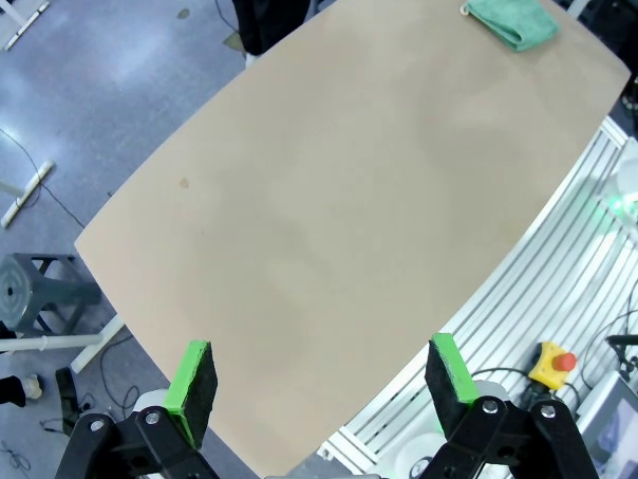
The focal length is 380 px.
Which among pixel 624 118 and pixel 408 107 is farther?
pixel 624 118

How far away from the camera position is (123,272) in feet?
2.143

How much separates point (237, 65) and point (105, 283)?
1441 mm

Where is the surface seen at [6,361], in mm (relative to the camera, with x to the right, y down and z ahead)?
(-1768, 684, 1568)

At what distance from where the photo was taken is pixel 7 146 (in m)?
1.823

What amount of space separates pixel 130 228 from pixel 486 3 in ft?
2.888

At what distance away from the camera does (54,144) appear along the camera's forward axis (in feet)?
5.821

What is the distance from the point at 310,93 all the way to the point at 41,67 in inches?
94.54

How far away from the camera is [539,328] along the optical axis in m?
0.701

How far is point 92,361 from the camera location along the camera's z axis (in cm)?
152.6

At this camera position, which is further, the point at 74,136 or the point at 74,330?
the point at 74,136

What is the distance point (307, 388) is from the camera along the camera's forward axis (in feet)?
1.935

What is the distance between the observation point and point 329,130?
26.35 inches

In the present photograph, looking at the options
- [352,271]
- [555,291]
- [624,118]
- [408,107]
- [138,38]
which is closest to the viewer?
[352,271]

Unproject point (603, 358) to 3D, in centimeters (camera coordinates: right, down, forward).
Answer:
(64.7, 27.1, 67.0)

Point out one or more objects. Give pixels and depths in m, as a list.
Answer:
- towel (510, 12): 0.665 m

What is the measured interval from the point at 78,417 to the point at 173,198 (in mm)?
1511

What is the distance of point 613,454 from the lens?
565 millimetres
